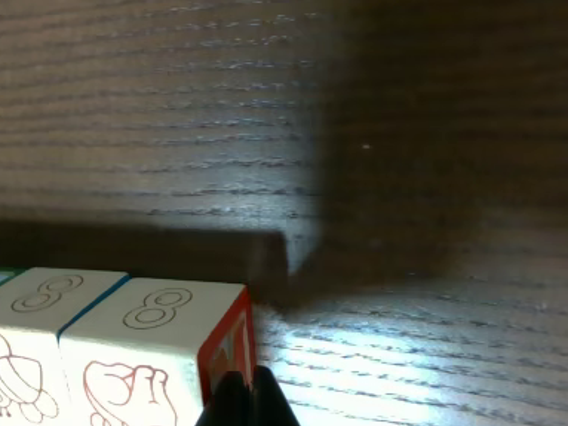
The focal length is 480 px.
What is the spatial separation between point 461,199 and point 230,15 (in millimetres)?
56

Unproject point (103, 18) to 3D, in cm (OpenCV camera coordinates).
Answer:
(-3.8, -4.1, 9.8)

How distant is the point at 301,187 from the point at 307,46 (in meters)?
0.027

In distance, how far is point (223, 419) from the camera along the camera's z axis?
7.0cm

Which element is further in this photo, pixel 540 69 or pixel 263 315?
pixel 263 315

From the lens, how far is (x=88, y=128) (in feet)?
0.348

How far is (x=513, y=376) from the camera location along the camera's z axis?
0.327 ft

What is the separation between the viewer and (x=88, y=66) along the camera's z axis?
0.102 metres

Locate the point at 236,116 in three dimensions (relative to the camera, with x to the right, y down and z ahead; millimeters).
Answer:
(-10, -19, 98)

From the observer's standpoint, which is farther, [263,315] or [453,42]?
[263,315]

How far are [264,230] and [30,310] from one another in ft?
0.176

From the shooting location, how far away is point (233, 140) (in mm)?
99

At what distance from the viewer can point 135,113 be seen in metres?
0.103

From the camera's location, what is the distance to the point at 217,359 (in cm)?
9.2

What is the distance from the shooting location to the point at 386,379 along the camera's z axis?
106 millimetres

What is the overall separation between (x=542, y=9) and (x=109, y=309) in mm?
96

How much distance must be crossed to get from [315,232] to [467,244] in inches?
1.14

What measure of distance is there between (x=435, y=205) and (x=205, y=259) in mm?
50

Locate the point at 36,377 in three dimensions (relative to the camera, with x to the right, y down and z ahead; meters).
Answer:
(-0.051, 0.034, 0.092)

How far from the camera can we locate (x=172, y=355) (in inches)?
3.33

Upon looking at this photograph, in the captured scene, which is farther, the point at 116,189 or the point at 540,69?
the point at 116,189
